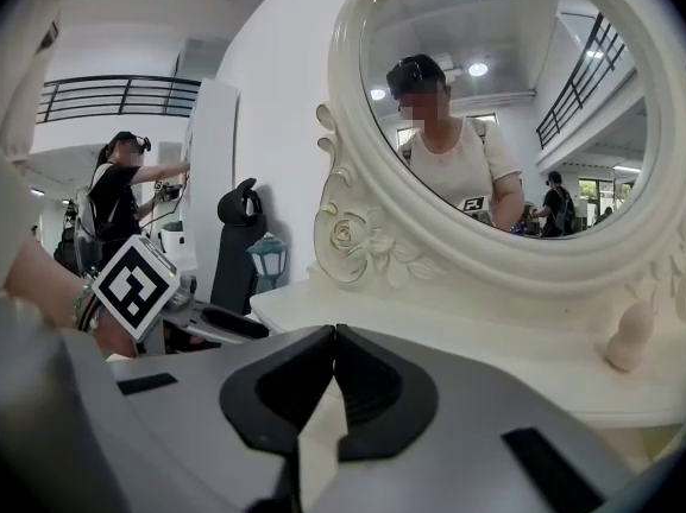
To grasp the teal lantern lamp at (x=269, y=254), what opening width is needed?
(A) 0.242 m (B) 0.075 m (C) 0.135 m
B
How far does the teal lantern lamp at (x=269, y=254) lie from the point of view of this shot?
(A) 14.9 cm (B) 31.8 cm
B
